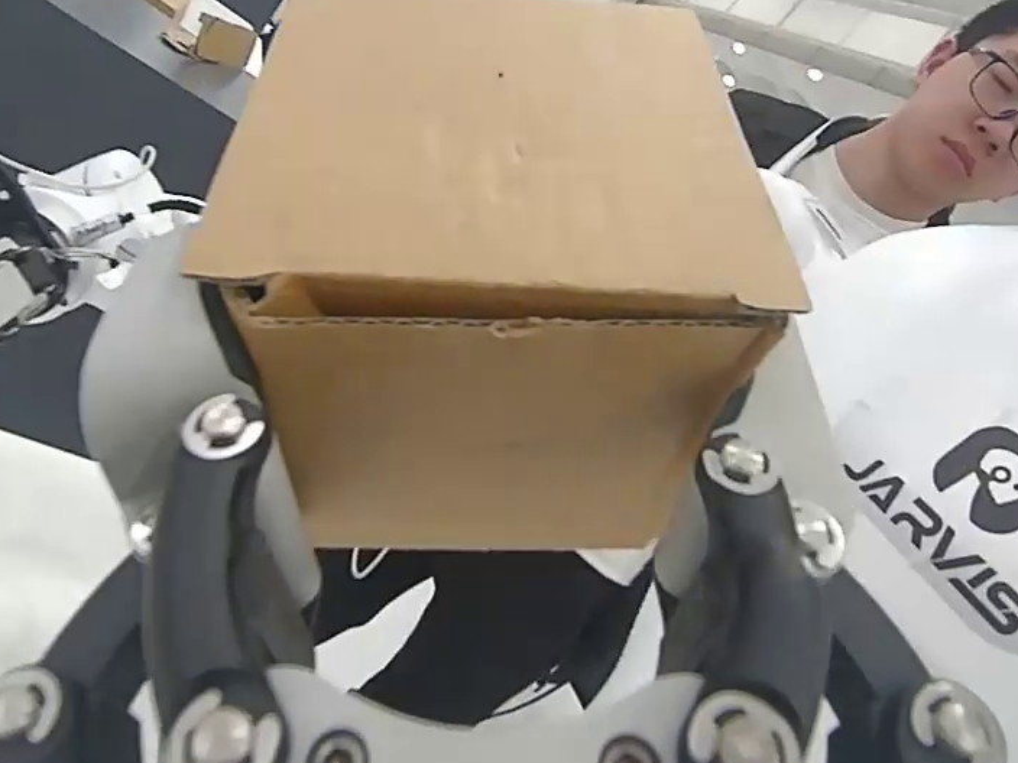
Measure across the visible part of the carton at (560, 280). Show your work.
Real span ≈ 8.2 cm
Endpoints: (186, 255), (806, 298)
Apparent span = √((806 - 186)² + (298 - 255)²) = 621 px
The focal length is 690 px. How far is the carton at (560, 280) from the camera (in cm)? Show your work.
Distance from the camera = focal length · real span / apparent span = 690 · 8.2 / 621 = 9.1 cm
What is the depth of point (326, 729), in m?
0.061
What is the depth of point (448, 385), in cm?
10.4
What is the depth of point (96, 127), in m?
1.024
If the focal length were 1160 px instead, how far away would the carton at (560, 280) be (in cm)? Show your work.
Distance from the camera = focal length · real span / apparent span = 1160 · 8.2 / 621 = 15.3 cm
